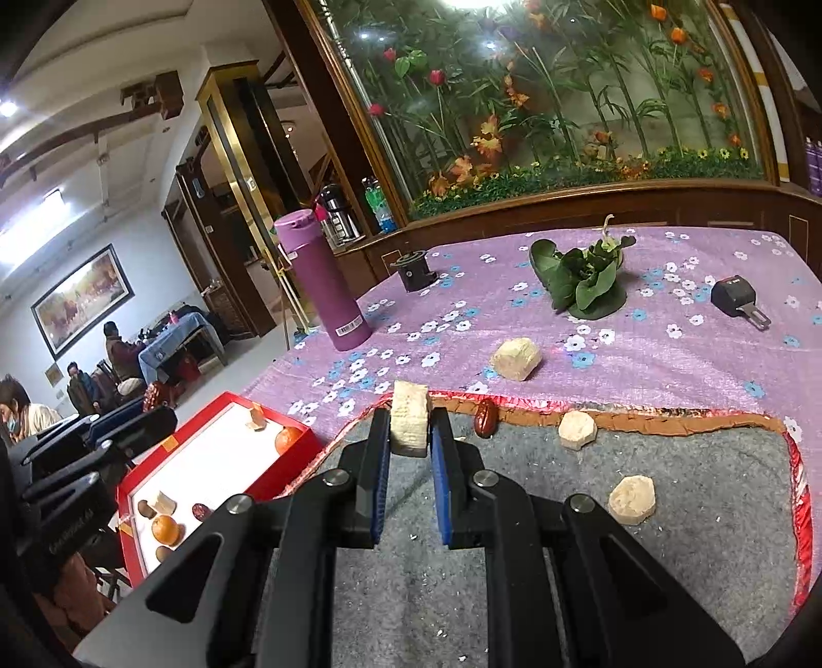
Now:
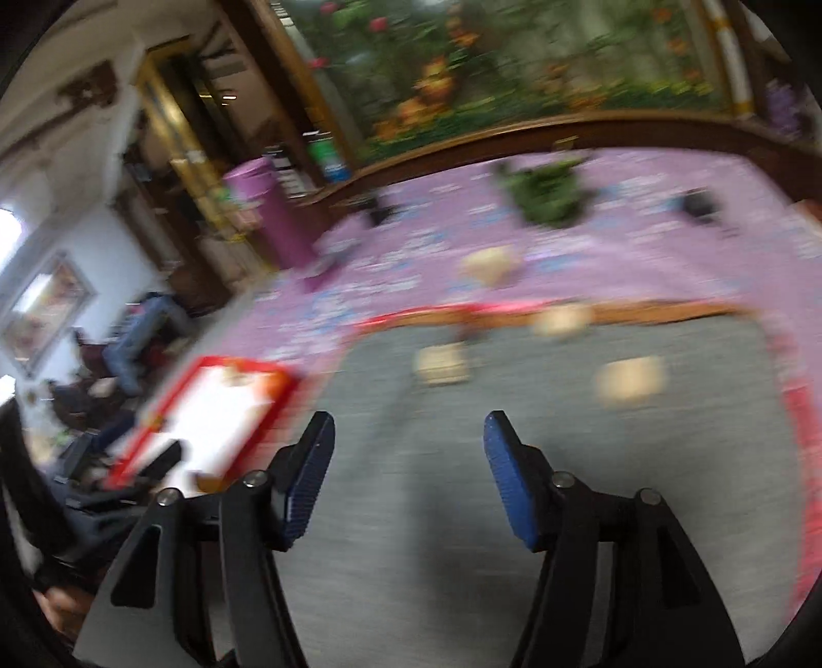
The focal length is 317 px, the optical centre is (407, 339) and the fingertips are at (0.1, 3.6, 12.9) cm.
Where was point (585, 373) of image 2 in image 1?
[595, 483]
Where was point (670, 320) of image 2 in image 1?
[689, 431]
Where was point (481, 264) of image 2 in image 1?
[507, 352]
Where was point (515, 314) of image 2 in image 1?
[533, 412]
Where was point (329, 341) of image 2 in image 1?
[348, 407]
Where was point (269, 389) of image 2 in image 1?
[284, 444]
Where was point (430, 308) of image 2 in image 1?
[450, 393]
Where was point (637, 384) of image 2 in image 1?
[643, 502]
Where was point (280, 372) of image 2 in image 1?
[296, 428]
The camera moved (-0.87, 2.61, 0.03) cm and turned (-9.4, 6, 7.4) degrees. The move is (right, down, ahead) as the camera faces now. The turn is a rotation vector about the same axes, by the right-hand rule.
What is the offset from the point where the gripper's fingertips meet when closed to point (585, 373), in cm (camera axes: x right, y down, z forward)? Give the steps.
Same point in image 1: (595, 483)
Lens distortion: too large to triangulate
Estimated depth ≈ 17.9 cm
Right of the camera ≈ 11.4 cm
Down from the camera ≈ 2.2 cm
From the fingertips = (right, down, depth) − fingertips = (11.4, 2.2, 17.9) − (0.1, 3.6, 12.9) = (11.3, -1.4, 5.0) cm
Between the fingers? no
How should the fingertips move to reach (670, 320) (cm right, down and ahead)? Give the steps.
Same point in image 1: (689, 431)
Lens distortion: too large to triangulate
Estimated depth ≈ 16.3 cm
Right of the camera ≈ 18.3 cm
Down from the camera ≈ -1.3 cm
From the fingertips = (right, down, depth) − fingertips = (18.3, -1.3, 16.3) − (0.1, 3.6, 12.9) = (18.2, -4.9, 3.4) cm
Between the fingers? no
